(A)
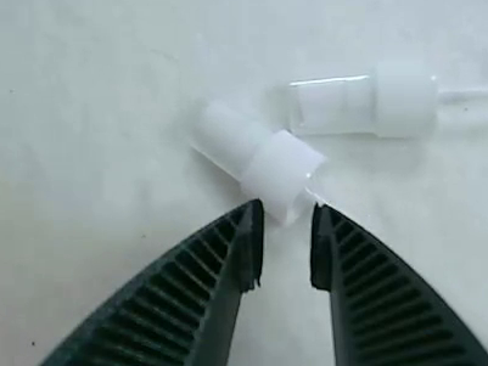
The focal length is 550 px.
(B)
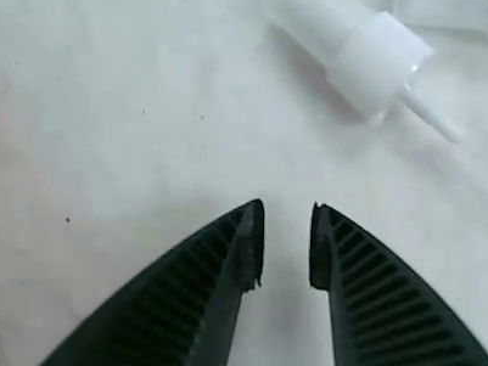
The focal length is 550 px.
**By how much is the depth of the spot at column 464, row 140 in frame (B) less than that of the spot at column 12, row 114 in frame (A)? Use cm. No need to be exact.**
5

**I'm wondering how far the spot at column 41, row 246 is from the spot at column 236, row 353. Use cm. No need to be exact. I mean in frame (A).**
7

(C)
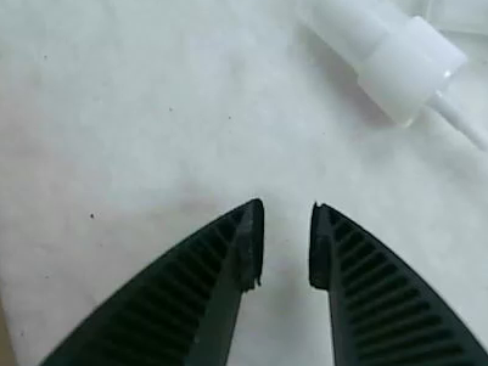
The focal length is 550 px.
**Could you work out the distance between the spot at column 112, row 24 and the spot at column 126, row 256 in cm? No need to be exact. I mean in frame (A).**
8

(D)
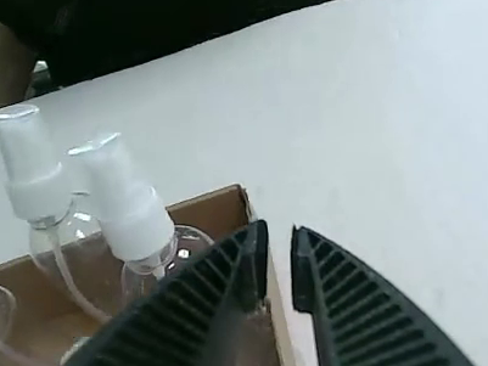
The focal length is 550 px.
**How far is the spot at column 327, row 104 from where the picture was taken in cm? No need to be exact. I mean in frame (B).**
15

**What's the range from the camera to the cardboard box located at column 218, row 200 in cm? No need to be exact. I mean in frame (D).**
32

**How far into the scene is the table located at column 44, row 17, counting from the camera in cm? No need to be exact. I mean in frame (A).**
20

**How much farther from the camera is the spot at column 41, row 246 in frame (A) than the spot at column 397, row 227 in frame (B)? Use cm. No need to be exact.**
4

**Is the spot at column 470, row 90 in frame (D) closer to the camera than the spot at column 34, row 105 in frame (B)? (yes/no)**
no

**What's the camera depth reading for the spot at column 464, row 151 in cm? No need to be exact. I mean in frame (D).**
34

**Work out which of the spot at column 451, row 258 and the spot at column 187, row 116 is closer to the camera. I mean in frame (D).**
spot at column 451, row 258

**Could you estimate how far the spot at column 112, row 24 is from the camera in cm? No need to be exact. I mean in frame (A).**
20

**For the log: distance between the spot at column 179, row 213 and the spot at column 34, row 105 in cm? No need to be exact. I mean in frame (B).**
5

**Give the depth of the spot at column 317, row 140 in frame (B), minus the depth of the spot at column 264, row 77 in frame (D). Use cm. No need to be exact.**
-31

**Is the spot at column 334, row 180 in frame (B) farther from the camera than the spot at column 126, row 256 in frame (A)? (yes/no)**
no

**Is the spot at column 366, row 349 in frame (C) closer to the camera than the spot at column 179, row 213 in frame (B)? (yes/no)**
yes

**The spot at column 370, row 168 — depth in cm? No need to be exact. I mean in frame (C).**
15

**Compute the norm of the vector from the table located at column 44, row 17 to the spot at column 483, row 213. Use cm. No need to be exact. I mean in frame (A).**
16

